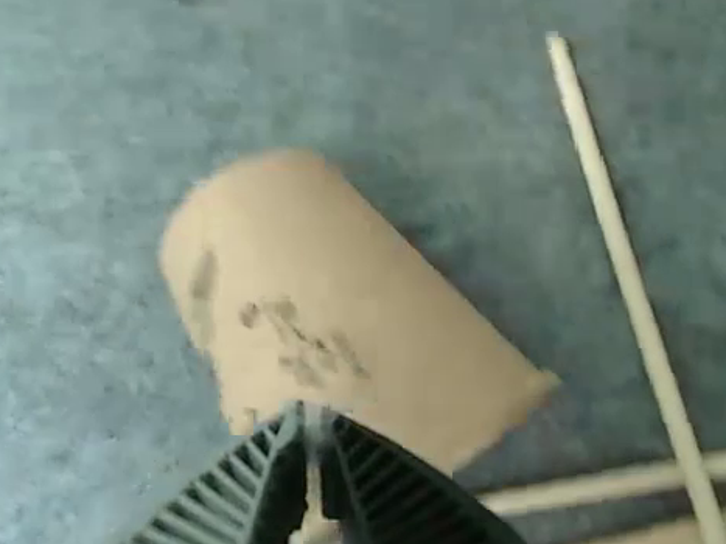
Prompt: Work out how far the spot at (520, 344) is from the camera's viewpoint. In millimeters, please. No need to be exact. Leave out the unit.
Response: 197

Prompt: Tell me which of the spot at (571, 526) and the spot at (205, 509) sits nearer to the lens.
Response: spot at (205, 509)

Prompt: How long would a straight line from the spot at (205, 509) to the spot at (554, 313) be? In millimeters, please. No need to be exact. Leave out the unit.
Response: 126

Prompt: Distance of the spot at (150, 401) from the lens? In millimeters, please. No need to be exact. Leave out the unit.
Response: 218

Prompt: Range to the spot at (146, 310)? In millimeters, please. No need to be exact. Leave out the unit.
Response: 219

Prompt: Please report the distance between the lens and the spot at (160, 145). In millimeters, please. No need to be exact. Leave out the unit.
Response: 225

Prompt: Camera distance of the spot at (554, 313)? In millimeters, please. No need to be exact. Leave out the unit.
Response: 196

